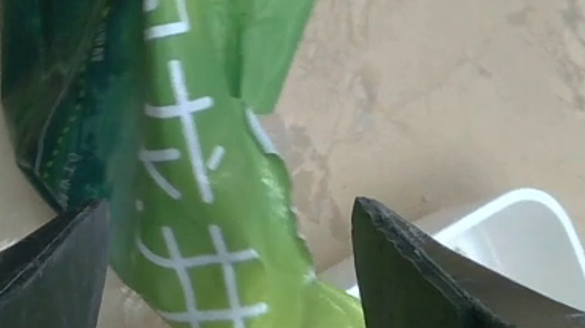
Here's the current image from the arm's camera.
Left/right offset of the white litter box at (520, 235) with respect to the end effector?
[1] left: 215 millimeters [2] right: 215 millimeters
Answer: [2] right: 215 millimeters
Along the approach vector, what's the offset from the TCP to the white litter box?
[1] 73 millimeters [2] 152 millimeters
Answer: [2] 152 millimeters
